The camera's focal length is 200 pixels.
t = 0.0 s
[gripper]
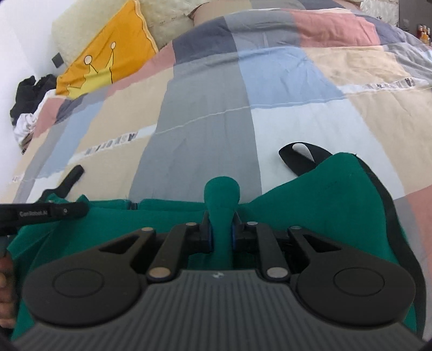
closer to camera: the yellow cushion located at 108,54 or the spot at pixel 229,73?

When the yellow cushion located at 108,54 and the spot at pixel 229,73 are compared by distance to the camera, the closer is the spot at pixel 229,73.

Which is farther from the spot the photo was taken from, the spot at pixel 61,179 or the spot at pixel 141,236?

Of the spot at pixel 61,179 and the spot at pixel 141,236, the one farther from the camera is the spot at pixel 61,179.

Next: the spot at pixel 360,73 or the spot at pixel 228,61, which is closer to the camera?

Comparing the spot at pixel 360,73 with the spot at pixel 228,61, the nearer to the camera is the spot at pixel 360,73.

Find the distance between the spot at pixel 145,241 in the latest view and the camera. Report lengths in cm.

The estimated depth of the spot at pixel 145,241 in the latest view from the camera is 7.7 cm.

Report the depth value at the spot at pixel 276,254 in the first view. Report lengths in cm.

The distance between the lens and the spot at pixel 276,254 in the first view is 6.7 cm.

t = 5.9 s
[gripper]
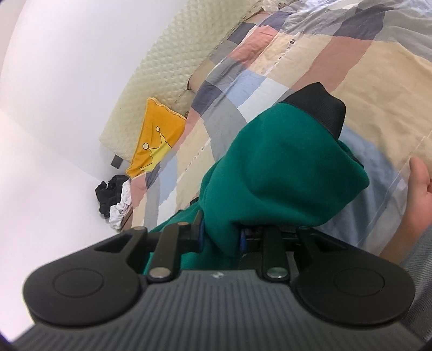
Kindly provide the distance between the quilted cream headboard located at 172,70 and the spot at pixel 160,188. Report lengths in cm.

The vector from the quilted cream headboard located at 172,70 to the spot at pixel 160,188 has a length of 76.0 cm.

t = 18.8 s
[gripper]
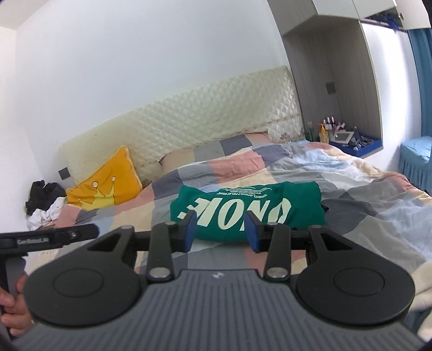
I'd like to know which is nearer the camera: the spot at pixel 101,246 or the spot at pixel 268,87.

Of the spot at pixel 101,246 and the spot at pixel 268,87, the camera is closer to the spot at pixel 101,246.

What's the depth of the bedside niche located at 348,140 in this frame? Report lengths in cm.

The range from the camera to the bedside niche located at 348,140 is 110.3 cm.

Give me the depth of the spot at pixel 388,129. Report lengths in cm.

The depth of the spot at pixel 388,129 is 97.5 cm.

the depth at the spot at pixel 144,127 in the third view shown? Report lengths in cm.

The distance between the lens and the spot at pixel 144,127 in the third view shown is 123.5 cm.

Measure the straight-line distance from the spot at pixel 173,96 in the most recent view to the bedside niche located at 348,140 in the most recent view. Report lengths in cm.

The straight-line distance between the spot at pixel 173,96 in the most recent view and the bedside niche located at 348,140 in the most recent view is 118.6 cm.

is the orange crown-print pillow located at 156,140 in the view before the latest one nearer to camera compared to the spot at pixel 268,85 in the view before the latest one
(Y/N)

N

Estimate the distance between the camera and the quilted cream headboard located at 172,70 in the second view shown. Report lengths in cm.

The quilted cream headboard located at 172,70 in the second view shown is at a depth of 117.5 cm.

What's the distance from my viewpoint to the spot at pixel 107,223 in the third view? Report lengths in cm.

The camera is separated from the spot at pixel 107,223 in the third view by 86.5 cm.

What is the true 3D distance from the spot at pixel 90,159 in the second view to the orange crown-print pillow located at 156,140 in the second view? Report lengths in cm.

Going straight from the spot at pixel 90,159 in the second view to the orange crown-print pillow located at 156,140 in the second view covers 86.0 cm.

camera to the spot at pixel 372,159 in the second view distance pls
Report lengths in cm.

The estimated depth of the spot at pixel 372,159 in the second view from the camera is 22.6 cm.

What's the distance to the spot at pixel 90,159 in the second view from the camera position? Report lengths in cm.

The estimated depth of the spot at pixel 90,159 in the second view from the camera is 157.2 cm.

